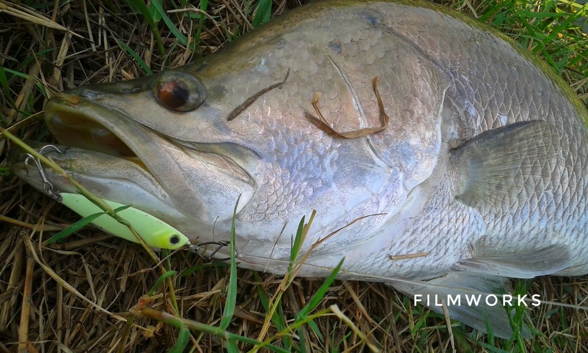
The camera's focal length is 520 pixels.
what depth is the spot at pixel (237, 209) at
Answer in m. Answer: 0.309 meters
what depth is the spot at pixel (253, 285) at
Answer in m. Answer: 0.431 meters
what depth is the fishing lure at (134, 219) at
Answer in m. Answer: 0.309 meters
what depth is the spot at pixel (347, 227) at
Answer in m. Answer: 0.343 meters
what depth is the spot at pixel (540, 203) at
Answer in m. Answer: 0.415 meters
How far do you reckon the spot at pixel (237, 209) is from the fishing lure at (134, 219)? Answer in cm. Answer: 6.1 centimeters
